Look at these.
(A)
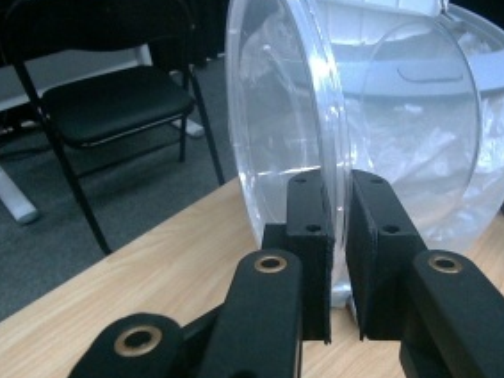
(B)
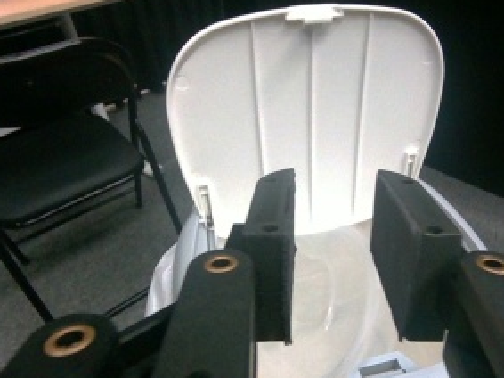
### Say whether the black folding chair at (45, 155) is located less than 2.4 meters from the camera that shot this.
Yes

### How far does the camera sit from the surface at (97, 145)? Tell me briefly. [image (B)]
The surface at (97, 145) has a depth from the camera of 1.141 meters.

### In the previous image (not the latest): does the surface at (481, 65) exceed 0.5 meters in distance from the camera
No

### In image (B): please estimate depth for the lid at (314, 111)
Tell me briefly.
From the lens, the lid at (314, 111) is about 0.234 meters away.

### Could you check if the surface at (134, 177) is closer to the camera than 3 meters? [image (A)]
Yes

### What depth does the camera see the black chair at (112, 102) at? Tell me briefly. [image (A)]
Seen from the camera, the black chair at (112, 102) lies at a depth of 1.179 meters.

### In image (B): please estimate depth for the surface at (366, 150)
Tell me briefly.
The range from the camera to the surface at (366, 150) is 0.256 meters.

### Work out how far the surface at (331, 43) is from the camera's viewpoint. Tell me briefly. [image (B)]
The surface at (331, 43) lies at roughly 0.211 meters from the camera.

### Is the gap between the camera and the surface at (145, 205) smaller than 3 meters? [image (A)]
Yes

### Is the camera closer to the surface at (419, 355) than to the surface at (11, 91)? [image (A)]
Yes

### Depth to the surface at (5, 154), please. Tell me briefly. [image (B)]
Measured from the camera, the surface at (5, 154) is 1.136 meters away.

